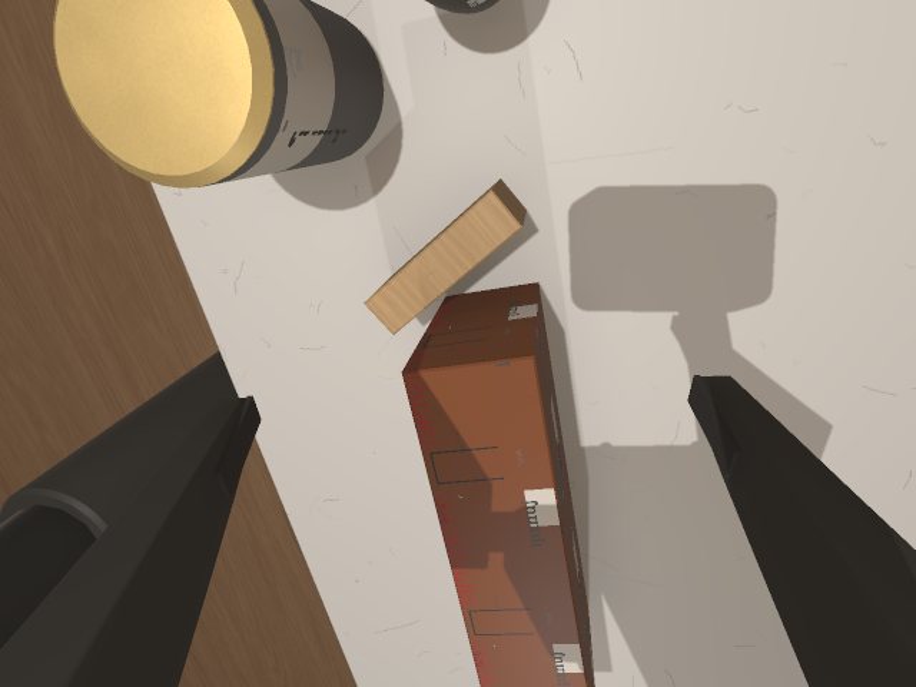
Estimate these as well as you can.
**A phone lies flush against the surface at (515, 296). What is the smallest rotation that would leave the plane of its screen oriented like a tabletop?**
90°.

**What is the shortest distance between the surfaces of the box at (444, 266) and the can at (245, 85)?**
2.2 inches.

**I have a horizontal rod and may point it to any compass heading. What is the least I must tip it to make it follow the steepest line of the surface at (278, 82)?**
88°.

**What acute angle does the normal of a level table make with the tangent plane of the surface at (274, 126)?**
1°.

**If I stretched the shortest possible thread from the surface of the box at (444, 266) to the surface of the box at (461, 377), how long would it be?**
0.3 inches.

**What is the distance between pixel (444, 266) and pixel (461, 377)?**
2.3 inches.

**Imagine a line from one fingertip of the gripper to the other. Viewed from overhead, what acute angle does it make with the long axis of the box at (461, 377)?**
82°.

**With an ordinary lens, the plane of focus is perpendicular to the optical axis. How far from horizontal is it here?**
23°.

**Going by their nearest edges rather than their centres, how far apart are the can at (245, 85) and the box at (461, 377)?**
3.3 inches.

